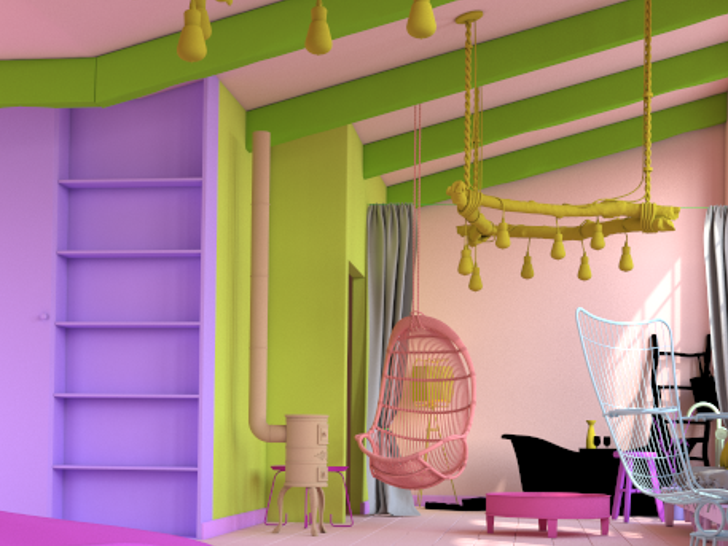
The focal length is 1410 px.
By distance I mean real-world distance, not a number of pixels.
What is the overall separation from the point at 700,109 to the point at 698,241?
1292mm

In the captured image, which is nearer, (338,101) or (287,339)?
(338,101)

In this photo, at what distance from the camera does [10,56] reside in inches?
337

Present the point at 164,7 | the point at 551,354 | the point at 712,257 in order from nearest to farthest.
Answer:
the point at 164,7 → the point at 712,257 → the point at 551,354

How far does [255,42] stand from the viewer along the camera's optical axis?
8.45m

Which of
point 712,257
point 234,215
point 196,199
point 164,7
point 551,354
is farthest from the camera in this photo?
point 551,354

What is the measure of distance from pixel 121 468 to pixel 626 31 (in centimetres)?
469

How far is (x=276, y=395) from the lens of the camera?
36.8 ft

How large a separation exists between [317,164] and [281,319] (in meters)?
1.27

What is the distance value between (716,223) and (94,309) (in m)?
5.66

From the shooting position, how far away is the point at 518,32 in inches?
407

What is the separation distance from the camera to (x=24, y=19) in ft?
25.7

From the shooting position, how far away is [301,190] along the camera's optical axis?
11.4 m

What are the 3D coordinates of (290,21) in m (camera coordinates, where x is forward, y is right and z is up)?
(8.45, -0.43, 1.47)

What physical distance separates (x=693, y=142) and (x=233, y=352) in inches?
248

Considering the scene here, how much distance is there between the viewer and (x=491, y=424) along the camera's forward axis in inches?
560

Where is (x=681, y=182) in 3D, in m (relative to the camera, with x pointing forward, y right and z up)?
(14.29, 3.15, 0.89)

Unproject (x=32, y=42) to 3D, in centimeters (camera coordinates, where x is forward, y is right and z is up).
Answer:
(825, -192, 133)

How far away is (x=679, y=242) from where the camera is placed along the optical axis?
1422 cm

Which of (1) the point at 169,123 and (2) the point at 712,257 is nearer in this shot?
(1) the point at 169,123

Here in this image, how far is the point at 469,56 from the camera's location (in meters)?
9.65

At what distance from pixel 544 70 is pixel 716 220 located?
2.11 metres

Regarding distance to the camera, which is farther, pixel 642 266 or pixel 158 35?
pixel 642 266
